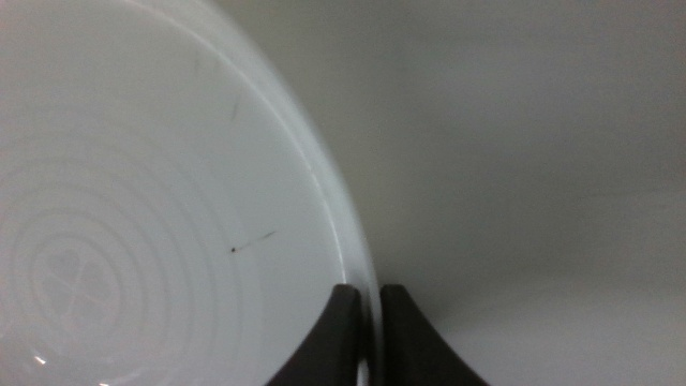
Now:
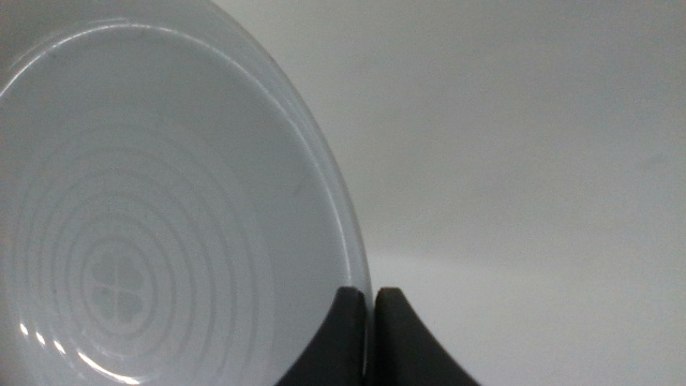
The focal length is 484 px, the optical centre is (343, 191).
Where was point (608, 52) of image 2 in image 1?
out of view
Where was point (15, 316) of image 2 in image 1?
out of view
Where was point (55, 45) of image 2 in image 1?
out of view
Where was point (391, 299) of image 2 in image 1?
on the gripper
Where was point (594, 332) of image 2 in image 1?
out of view
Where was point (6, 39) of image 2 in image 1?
out of view
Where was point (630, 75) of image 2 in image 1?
out of view
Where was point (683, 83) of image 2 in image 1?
out of view
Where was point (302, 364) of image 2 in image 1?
on the gripper
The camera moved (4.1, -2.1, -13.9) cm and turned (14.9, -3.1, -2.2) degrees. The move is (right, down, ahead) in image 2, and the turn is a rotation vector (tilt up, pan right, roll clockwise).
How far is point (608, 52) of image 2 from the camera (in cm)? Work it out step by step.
In image 1: out of view, so can't triangulate
Estimated depth ~ 22.4 cm
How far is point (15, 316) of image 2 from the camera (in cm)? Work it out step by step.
In image 1: out of view, so can't triangulate
Estimated depth ~ 15.9 cm
